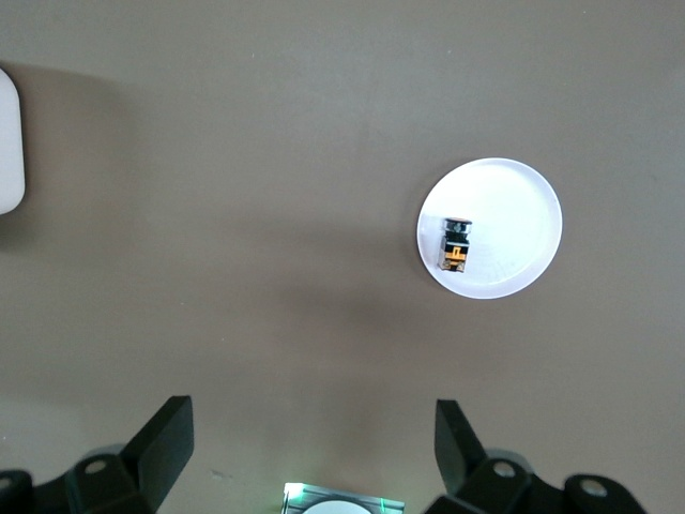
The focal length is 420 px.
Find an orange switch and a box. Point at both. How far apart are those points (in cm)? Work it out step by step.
Orange switch: at (457, 242), depth ≈ 52.4 cm
Box: at (10, 139), depth ≈ 53.3 cm
Offset across the image ≈ 59.3 cm
Depth offset = 53.3 − 52.4 = 0.9 cm
Total distance = √(offset across the image² + depth offset²) = √(59.3² + 0.9²) = 59.3 cm
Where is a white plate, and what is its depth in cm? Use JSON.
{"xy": [490, 227], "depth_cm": 54.7}
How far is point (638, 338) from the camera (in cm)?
58.0
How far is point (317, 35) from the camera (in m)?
0.505
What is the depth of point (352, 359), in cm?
61.1
